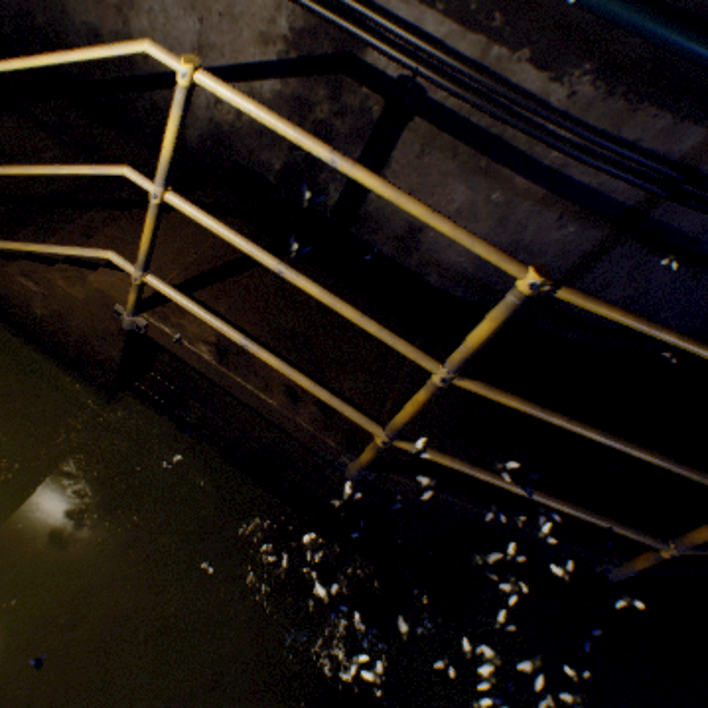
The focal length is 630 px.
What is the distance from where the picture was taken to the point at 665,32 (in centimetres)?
258

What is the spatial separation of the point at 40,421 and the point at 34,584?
2.92 feet

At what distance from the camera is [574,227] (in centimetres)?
343

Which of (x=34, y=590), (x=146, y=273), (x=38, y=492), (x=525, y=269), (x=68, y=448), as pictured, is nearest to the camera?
(x=525, y=269)

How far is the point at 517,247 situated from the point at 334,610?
8.87ft

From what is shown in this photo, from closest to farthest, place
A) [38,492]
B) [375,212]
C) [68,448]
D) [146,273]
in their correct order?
[146,273]
[38,492]
[68,448]
[375,212]

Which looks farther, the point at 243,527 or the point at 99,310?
the point at 243,527

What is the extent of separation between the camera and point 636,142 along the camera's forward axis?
305cm

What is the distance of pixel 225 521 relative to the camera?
345 centimetres

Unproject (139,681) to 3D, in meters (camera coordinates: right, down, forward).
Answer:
(-0.99, 1.50, 2.81)

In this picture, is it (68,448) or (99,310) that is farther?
(68,448)

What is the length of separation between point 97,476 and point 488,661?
275cm

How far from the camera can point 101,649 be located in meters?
2.81

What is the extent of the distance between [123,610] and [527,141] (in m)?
2.95

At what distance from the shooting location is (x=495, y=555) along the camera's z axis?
988 mm

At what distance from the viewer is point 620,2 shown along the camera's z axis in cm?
255

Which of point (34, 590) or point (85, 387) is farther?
point (85, 387)

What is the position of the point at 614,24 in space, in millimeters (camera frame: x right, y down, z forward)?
(981, -1282, 2620)

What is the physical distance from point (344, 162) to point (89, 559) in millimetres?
2326

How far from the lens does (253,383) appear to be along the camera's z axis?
9.30ft

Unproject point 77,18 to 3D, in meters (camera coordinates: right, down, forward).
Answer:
(-1.69, -2.05, 3.56)

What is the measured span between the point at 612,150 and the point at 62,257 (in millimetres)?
2736

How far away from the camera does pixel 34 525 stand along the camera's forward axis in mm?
2973
